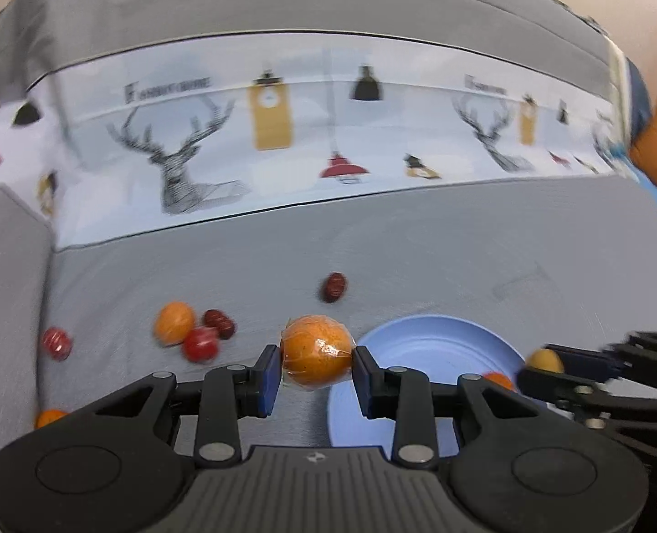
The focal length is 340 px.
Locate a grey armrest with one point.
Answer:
(1,286)

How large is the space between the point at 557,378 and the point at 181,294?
338 mm

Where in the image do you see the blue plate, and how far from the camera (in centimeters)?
(424, 345), 31.3 centimeters

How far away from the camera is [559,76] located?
25.46 inches

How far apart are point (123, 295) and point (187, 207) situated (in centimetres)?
16.5

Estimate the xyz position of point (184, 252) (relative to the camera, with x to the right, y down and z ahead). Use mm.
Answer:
(-170, -17, 377)

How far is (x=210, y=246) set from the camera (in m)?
0.389

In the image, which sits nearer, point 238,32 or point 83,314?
point 83,314

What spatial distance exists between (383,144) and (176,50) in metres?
0.381

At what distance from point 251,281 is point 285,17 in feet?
1.354

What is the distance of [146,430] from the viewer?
0.061 metres

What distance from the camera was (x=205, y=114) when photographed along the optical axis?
459mm

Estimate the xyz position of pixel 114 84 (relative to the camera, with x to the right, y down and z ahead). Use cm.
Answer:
(-31.0, -26.9, 37.0)

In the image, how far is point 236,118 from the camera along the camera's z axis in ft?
1.560

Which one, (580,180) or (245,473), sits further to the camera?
(580,180)

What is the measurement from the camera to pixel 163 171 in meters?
0.449

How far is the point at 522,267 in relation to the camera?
1.360 feet

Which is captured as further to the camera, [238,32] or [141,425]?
[238,32]

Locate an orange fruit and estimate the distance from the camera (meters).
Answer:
(174,322), 0.278 meters

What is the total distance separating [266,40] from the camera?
43.5cm
